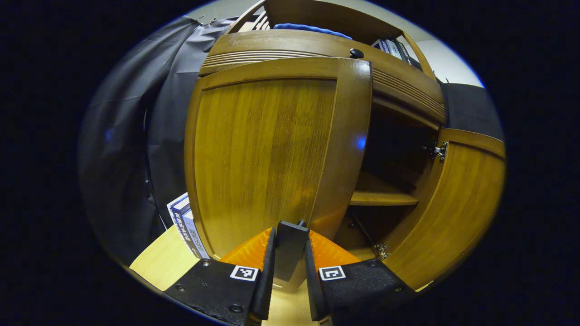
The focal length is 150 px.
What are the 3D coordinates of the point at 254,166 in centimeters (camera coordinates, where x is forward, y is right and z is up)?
(15.5, -4.1, -0.3)

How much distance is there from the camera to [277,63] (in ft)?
0.40

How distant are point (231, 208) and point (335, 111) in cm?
19.1

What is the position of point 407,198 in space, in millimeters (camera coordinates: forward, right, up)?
(258, 280, -92)

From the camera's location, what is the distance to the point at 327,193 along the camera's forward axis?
5.18 inches

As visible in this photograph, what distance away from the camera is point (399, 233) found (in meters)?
0.28

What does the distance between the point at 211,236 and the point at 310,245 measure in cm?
26.1

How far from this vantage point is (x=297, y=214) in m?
0.15

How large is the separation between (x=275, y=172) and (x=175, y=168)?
1.985 feet

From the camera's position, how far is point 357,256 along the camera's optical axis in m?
0.34

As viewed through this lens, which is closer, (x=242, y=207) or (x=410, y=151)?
(x=242, y=207)

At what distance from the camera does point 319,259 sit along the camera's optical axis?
7.7 cm

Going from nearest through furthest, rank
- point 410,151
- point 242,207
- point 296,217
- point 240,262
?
point 240,262 → point 296,217 → point 242,207 → point 410,151

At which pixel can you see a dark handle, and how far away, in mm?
(290, 247), 112 mm

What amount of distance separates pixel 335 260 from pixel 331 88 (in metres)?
0.15

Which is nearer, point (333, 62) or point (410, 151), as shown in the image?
point (333, 62)

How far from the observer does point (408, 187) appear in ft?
0.95

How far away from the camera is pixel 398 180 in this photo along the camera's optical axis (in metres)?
0.35
